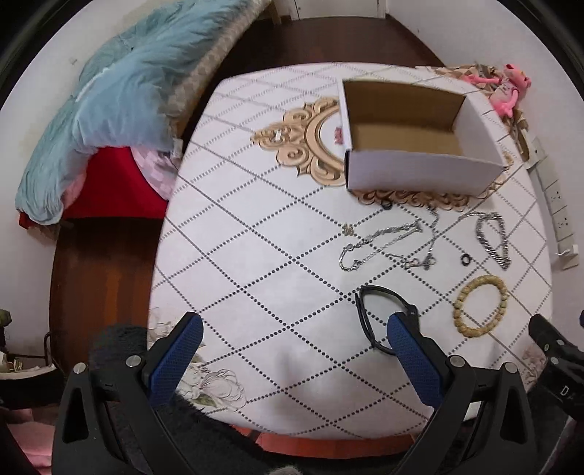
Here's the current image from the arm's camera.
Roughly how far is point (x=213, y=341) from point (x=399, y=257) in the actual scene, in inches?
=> Estimated: 8.6 in.
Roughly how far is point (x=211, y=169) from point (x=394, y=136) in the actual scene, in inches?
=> Estimated: 10.0 in.
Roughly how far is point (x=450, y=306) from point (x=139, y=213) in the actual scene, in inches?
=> Estimated: 31.7 in.
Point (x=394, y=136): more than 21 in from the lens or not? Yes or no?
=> No.
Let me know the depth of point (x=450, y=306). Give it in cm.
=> It's 18.7 cm away.
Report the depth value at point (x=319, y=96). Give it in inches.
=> Somewhere near 11.6 in.
